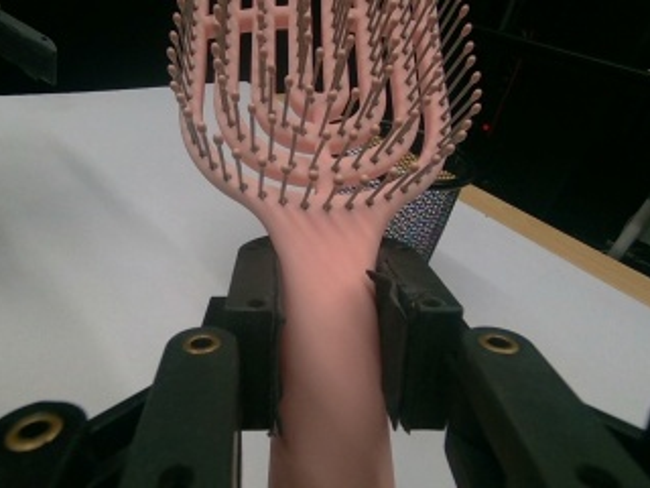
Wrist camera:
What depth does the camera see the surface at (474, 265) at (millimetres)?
approx. 360 millimeters
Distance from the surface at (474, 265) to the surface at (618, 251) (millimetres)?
approx. 1379 millimeters
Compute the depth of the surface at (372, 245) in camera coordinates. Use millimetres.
approx. 94 millimeters
